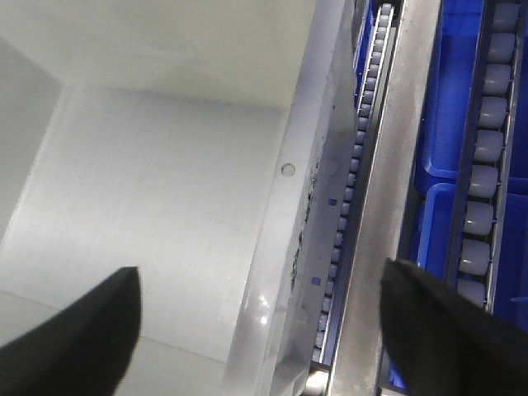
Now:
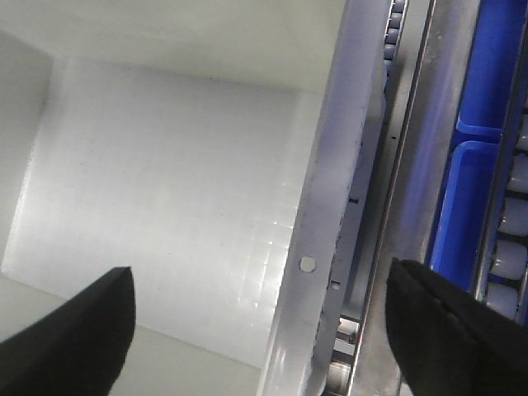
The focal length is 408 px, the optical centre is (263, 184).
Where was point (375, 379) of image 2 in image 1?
[355, 367]
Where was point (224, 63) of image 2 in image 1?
[218, 82]
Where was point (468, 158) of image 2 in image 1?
[439, 199]
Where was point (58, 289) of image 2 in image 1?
[43, 297]
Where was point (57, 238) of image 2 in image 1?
[48, 247]
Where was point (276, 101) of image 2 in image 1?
[263, 119]
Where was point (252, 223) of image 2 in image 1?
[239, 227]
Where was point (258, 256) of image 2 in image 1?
[243, 258]
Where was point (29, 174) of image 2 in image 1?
[27, 187]
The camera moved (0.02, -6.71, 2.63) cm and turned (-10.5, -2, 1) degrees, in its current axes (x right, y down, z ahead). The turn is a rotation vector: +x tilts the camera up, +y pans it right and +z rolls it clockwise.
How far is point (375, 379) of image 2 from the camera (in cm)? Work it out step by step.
In image 1: (355, 367)
Lens distortion: small
With the camera's turn undone = (355, 367) rotated by (10.5, 2, -1) degrees = (366, 283)
Disparity in y = 283 − 379 = -96 px
Pixels from centre = 283 − 184 = 99 px
Depth = (focal length × move down − pixels from centre × move ahead) ÷ disparity = (408 × (-6.71) − 99 × 2.63) ÷ (-96) = (-2737.68 − 260.37) ÷ (-96) = -2998.05 ÷ (-96) = 31.2 cm
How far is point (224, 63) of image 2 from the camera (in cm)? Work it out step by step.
In image 1: (218, 82)
Lens distortion: small
With the camera's turn undone = (218, 82) rotated by (10.5, 2, -1) degrees = (227, -1)
Disparity in y = -1 − 63 = -64 px
Pixels from centre = -1 − 184 = -185 px
Depth = (focal length × move down − pixels from centre × move ahead) ÷ disparity = (408 × (-6.71) − (-185) × 2.63) ÷ (-64) = (-2737.68 − (-486.55)) ÷ (-64) = -2251.13 ÷ (-64) = 35.2 cm
